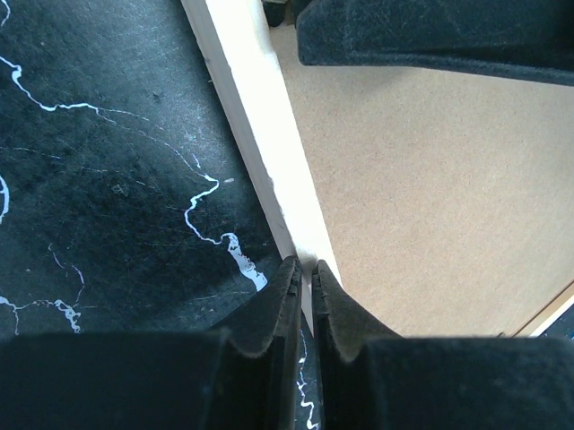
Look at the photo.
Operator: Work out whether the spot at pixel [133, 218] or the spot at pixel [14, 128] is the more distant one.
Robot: I'd go with the spot at pixel [133, 218].
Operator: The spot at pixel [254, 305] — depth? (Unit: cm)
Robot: Roughly 9.6 cm.
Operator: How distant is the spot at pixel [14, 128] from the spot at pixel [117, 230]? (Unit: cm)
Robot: About 3.9 cm, straight-line.
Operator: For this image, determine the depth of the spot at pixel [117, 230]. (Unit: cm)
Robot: Depth: 12.6 cm.
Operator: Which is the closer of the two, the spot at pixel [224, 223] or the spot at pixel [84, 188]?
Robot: The spot at pixel [84, 188] is in front.
